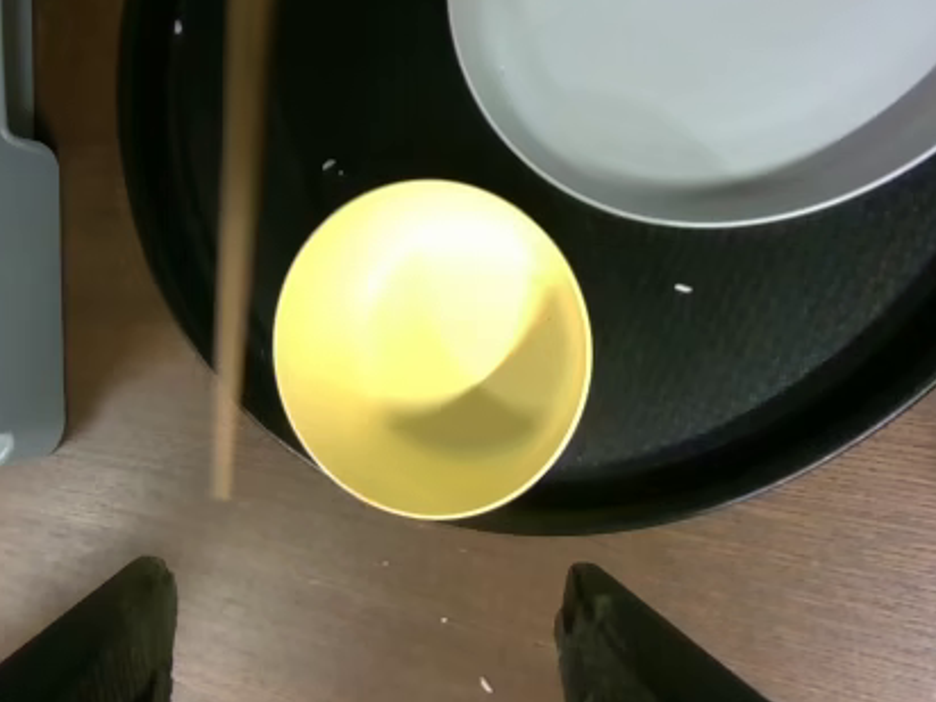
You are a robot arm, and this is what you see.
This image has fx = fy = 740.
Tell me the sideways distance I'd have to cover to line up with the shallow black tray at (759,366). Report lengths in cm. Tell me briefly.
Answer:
Something like 13.8 centimetres to the right.
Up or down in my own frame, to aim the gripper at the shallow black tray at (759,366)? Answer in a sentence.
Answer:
Move the gripper down.
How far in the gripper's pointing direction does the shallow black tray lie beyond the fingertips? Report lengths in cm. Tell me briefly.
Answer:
About 15.6 centimetres along the axis.
